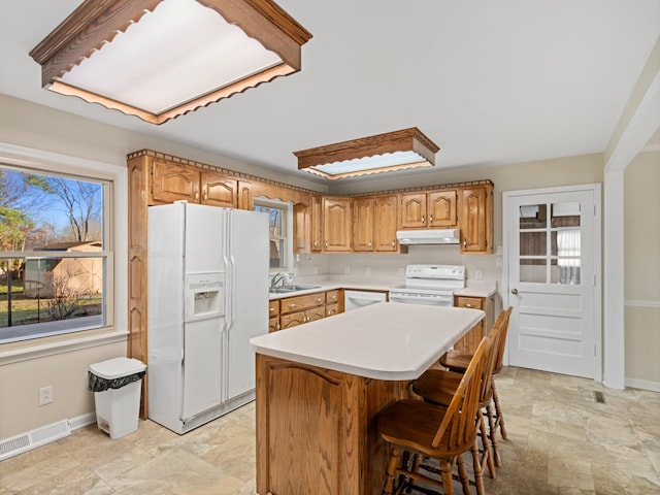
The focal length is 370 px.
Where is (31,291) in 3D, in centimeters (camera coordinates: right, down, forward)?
(-217, 32, 268)

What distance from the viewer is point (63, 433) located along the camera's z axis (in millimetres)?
2658

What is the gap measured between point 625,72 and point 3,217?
4050 mm

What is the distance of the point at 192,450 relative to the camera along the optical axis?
2.51 metres

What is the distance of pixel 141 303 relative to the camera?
298 cm

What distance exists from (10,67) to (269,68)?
1585mm

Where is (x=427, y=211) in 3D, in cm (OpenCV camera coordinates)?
(120, -44, 453)

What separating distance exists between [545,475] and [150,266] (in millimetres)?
3074

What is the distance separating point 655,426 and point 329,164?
3.31 m

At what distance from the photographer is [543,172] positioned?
414cm

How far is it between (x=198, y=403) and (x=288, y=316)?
4.30 feet

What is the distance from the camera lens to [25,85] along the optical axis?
2.29 metres

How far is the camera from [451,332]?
82.3 inches

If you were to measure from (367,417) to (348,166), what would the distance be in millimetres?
2373

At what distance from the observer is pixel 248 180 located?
12.4 ft

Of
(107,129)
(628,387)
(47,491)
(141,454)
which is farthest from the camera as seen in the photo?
(628,387)

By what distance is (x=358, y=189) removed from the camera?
214 inches

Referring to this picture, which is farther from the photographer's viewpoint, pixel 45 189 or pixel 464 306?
pixel 464 306

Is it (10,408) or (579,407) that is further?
(579,407)

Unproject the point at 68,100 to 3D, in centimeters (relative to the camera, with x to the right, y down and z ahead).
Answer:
(-179, -101, 253)

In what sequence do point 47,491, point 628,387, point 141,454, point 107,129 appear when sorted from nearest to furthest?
point 47,491 → point 141,454 → point 107,129 → point 628,387

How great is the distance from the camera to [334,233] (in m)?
5.12

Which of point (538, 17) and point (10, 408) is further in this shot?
point (10, 408)
